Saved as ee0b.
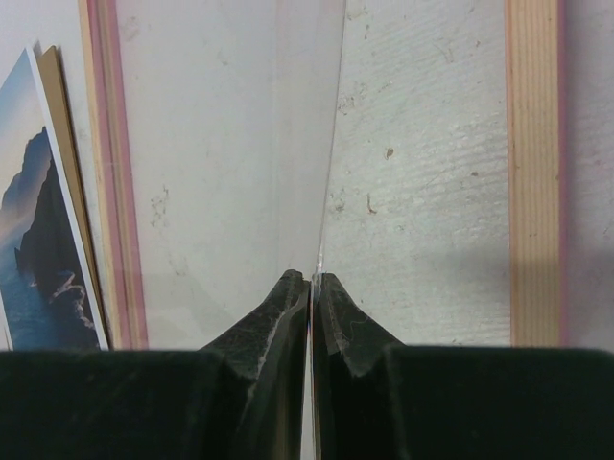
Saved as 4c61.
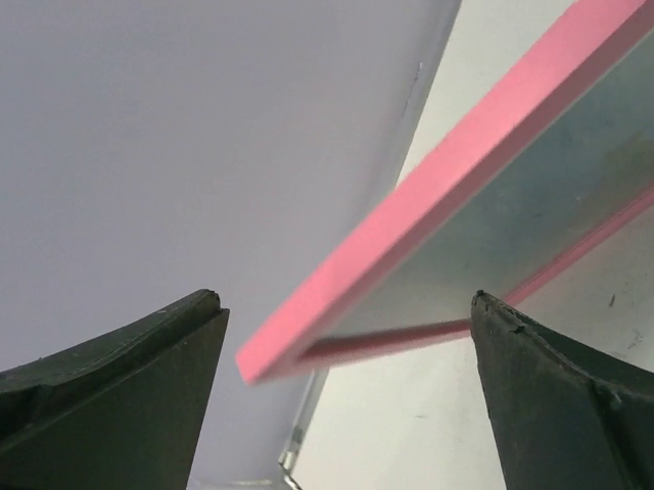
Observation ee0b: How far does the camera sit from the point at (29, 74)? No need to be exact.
44 cm
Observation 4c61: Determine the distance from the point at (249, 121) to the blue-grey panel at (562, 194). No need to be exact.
41 cm
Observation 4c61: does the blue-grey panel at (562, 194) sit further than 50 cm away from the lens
nope
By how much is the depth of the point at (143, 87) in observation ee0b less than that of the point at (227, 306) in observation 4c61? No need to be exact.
29 cm
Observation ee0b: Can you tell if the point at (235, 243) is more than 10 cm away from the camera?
yep
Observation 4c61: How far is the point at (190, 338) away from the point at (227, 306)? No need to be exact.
51 cm
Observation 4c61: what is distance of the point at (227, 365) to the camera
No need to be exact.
63 cm
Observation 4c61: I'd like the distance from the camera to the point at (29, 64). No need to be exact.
45 cm
